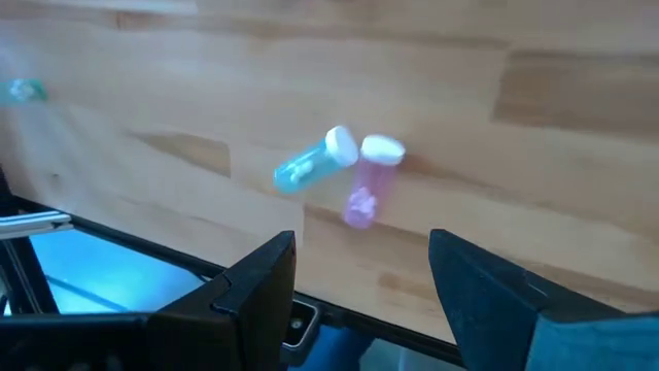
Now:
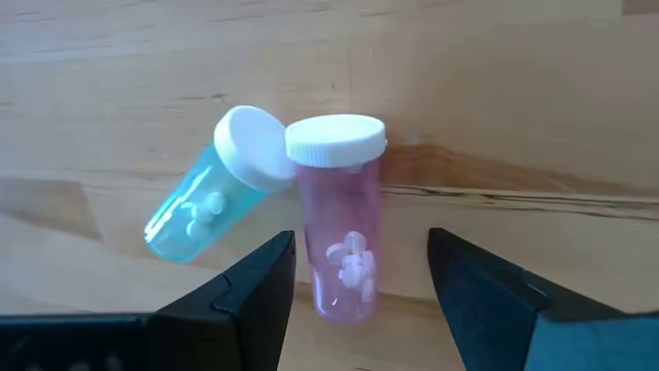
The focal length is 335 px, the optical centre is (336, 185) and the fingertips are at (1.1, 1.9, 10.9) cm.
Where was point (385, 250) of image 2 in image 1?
[389, 201]
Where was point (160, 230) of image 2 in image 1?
[279, 175]
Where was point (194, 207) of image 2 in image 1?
[297, 167]
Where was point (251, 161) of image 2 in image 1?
[342, 152]
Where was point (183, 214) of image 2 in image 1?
[291, 170]
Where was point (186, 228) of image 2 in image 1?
[290, 177]
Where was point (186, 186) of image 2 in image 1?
[299, 156]
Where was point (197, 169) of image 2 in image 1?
[308, 150]
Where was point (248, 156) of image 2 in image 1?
[341, 150]
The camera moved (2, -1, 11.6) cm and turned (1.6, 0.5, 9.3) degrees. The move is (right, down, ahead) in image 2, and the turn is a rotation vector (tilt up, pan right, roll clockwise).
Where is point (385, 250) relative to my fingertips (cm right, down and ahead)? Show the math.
Same point in image 1: (389, 201)
Lens distortion: small
With the camera's turn undone = (389, 201) rotated by (-1.6, -0.5, -9.3) degrees = (389, 202)
Disparity in y = 202 - 250 = -48 px
Pixels from centre = 202 - 185 = 17 px
Depth = (focal length * move down - pixels from centre * move ahead) / disparity = (335 * (-1) - 17 * 11.6) / (-48) = (-335 - 197.2) / (-48) = -532.2 / (-48) = 11.1 cm
Right of the camera = (x - centre x) * depth / focal length = (385 - 336) * 11.1 / 335 = 1.6 cm
Down from the camera = (y - centre y) * depth / focal length = (250 - 185) * 11.1 / 335 = 2.2 cm
Offset = (right, down, depth) - fingertips = (1.6, 2.2, 11.1) - (1.1, 1.9, 10.9) = (0.5, 0.3, 0.2) cm
Between the fingers? yes
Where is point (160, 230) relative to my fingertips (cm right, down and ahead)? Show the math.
Same point in image 1: (279, 175)
Lens distortion: small
With the camera's turn undone = (279, 175) rotated by (-1.6, -0.5, -9.3) degrees = (276, 194)
Disparity in x = 276 - 160 = 116 px
Pixels from centre = 276 - 336 = -60 px
Depth = (focal length * move right - pixels from centre * move ahead) / disparity = (335 * 2 - (-60) * 11.6) / 116 = (670 - (-696)) / 116 = 1366 / 116 = 11.8 cm
Right of the camera = (x - centre x) * depth / focal length = (160 - 336) * 11.8 / 335 = -6.2 cm
Down from the camera = (y - centre y) * depth / focal length = (230 - 185) * 11.8 / 335 = 1.6 cm
Offset = (right, down, depth) - fingertips = (-6.2, 1.6, 11.8) - (1.1, 1.9, 10.9) = (-7.3, -0.3, 0.9) cm
Between the fingers? no
